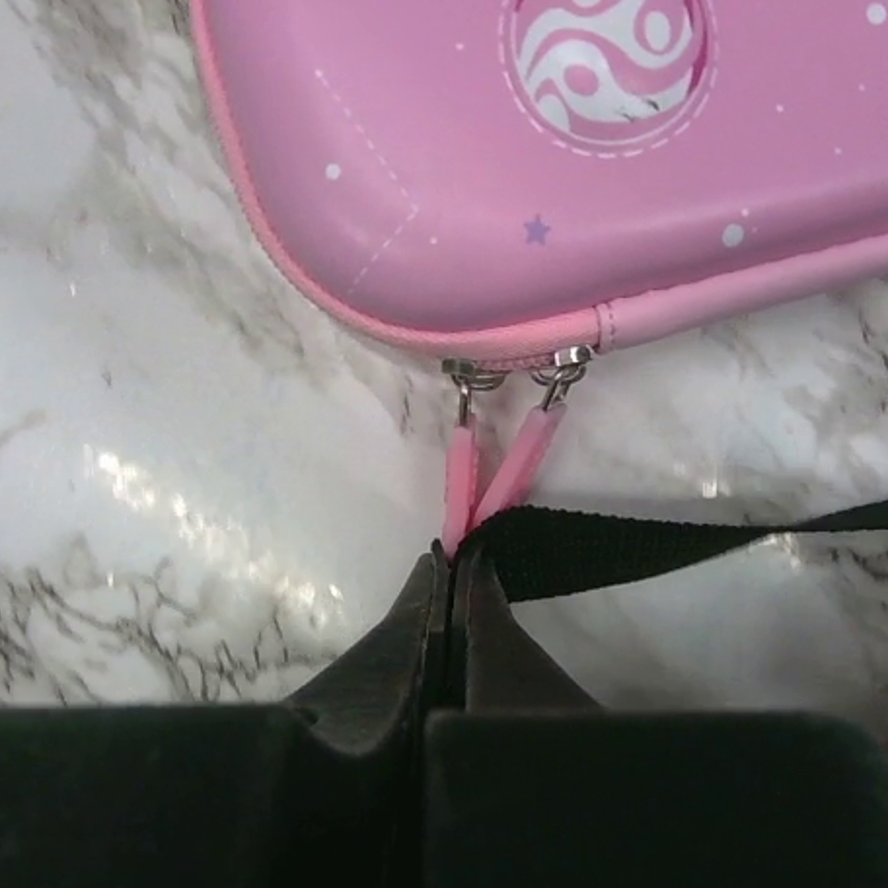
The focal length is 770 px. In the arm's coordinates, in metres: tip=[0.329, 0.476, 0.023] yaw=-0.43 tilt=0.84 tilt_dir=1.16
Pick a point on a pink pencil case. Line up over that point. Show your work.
Pink pencil case: at (680, 135)
Going straight down, the gripper lands at: (460, 568)
Error right in the picture ~ 0.035 m
Error up in the picture ~ 0.068 m
Picture right, in the arm's axes = (cos(yaw), sin(yaw)) = (cos(-0.43), sin(-0.43)) = (0.909, -0.417)
Picture up, in the arm's axes = (-sin(yaw), cos(yaw)) = (0.417, 0.909)
Move = error right * picture right + error up * picture up = 0.035 * (0.909, -0.417) + 0.068 * (0.417, 0.909) = (0.060, 0.047) m
Goal = tip + move = (0.329, 0.476) + (0.060, 0.047) = (0.389, 0.523) m
Length of the move = sqrt(0.060**2 + 0.047**2) = 0.076 m
Lined up before the move (within 0.02 m)? 0.076 >= 0.02, so no
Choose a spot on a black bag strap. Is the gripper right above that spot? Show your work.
Black bag strap: at (641, 546)
Going straight down, the gripper lands at: (460, 568)
Error right in the picture ~ 0.036 m
Error up in the picture ~ 0.005 m
Picture right, in the arm's axes = (cos(yaw), sin(yaw)) = (cos(-0.43), sin(-0.43)) = (0.909, -0.417)
Picture up, in the arm's axes = (-sin(yaw), cos(yaw)) = (0.417, 0.909)
Move = error right * picture right + error up * picture up = 0.036 * (0.909, -0.417) + 0.005 * (0.417, 0.909) = (0.035, -0.010) m
Goal = tip + move = (0.329, 0.476) + (0.035, -0.010) = (0.364, 0.466) m
Length of the move = sqrt(0.035**2 + (-0.010)**2) = 0.036 m
Lined up (within 0.02 m)? 0.036 >= 0.02, so no
